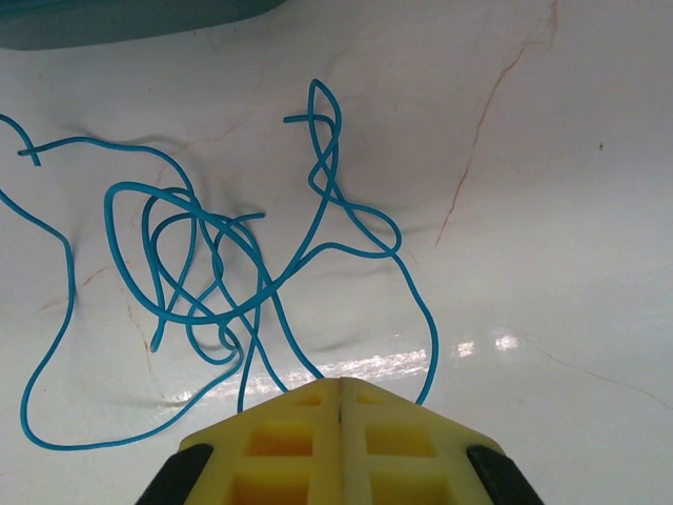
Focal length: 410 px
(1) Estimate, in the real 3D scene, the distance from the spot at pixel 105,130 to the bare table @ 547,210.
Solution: 161 millimetres
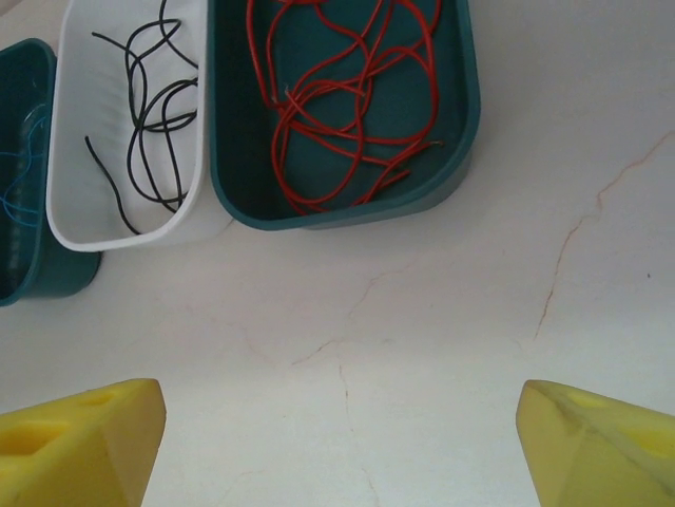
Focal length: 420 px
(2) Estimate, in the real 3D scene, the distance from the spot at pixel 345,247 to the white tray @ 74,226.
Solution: 226 millimetres
